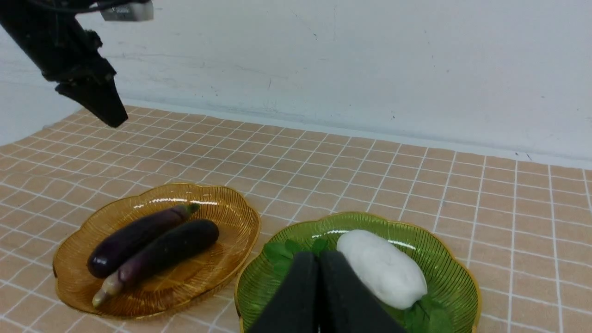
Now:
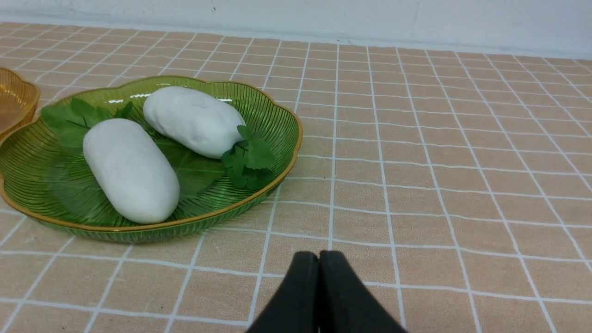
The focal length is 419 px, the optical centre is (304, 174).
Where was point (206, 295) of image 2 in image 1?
out of view
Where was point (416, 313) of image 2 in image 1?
out of view
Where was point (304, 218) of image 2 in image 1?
hidden
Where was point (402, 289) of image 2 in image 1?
out of view
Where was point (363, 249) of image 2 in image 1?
hidden
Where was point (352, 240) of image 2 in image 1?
hidden
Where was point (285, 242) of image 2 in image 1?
hidden
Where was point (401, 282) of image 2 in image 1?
out of view
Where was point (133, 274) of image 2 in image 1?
out of view
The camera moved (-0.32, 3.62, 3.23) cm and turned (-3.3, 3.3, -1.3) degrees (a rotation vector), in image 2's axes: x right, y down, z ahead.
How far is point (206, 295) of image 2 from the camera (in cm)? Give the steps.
Match in image 1: out of view, so can't triangulate
Estimated depth ≈ 27.9 cm
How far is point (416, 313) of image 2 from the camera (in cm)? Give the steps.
Match in image 1: out of view, so can't triangulate
Estimated depth ≈ 27.6 cm
